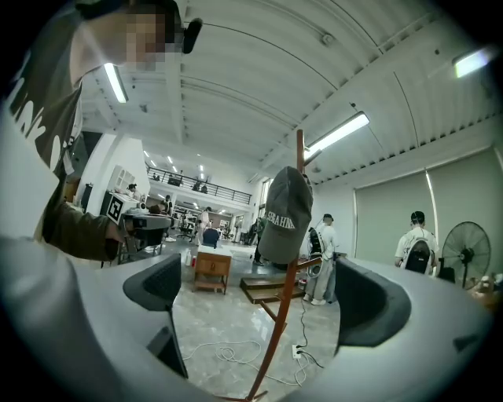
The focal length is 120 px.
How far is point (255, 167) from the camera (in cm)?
278.8
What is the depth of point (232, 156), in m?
2.62
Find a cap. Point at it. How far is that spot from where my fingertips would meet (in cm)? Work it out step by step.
Where the fingertips would meet: pixel (244, 255), depth ≈ 10.7 cm
Cap: pixel (288, 204), depth ≈ 31.2 cm
Forward = object depth − fingertip depth = 31.2 − 10.7 = 20.5 cm
Right of the fingertips ≈ 10.6 cm
Down from the fingertips ≈ -4.1 cm
Total distance = √(forward² + right² + down²) = √(20.5² + 10.6² + (-4.1)²) = 23.4 cm
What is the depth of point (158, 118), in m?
1.70
